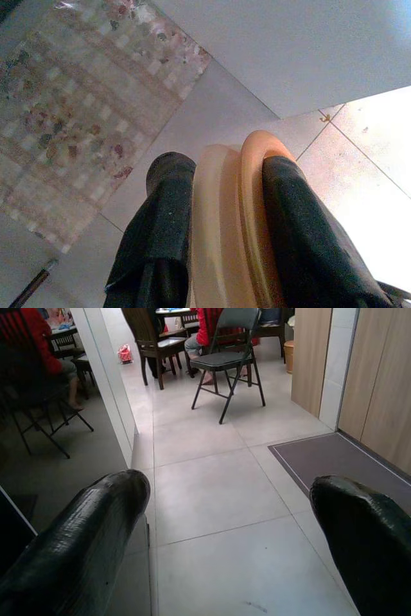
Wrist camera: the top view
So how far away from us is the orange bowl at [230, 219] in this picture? 70 mm
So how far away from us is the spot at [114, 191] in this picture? 667 mm
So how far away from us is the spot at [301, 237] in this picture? 56 mm
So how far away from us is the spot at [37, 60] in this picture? 634 mm
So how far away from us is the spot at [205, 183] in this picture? 78 mm
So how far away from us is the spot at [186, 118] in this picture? 670 mm
